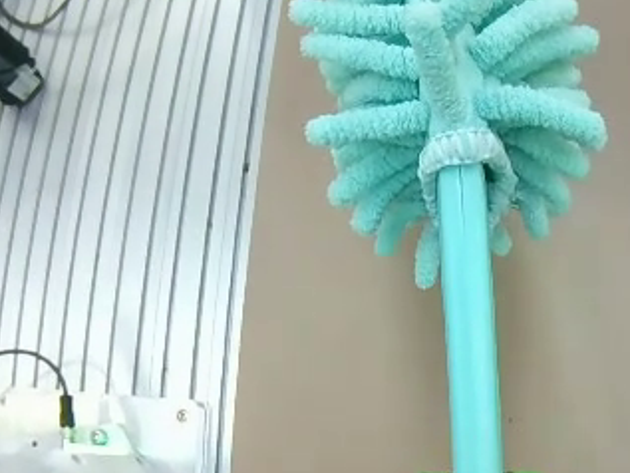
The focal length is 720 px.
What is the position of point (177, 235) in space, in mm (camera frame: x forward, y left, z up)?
(688, 132, 2)

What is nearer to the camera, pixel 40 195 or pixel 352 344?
pixel 352 344

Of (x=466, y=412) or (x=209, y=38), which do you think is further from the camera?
(x=209, y=38)

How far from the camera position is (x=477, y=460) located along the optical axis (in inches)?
4.89

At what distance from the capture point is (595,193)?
0.430 meters

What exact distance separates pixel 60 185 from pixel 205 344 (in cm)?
24.6

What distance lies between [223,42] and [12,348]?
38.6 centimetres

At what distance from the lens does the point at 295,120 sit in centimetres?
52.5

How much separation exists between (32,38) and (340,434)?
0.649 meters

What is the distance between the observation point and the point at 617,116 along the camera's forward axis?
1.434 feet

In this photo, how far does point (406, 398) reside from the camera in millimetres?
443

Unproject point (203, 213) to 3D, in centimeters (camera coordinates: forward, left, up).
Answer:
(68.1, 10.6, 2.2)

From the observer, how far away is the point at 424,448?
16.93 inches

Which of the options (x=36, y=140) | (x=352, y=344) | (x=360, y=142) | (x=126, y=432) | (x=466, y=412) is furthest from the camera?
(x=36, y=140)

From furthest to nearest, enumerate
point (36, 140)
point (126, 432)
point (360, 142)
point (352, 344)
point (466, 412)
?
point (36, 140) > point (126, 432) > point (352, 344) > point (360, 142) > point (466, 412)

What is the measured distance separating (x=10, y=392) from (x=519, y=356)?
53.7 centimetres

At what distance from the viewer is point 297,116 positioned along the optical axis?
20.68 inches

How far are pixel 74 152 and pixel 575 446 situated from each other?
0.581 m

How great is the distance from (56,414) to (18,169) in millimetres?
274

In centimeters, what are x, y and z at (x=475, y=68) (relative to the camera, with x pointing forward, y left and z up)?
(14.6, -3.2, 3.5)

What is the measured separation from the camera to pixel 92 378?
69.1 cm

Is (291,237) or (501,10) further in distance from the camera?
(291,237)

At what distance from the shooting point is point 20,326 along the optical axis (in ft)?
2.422
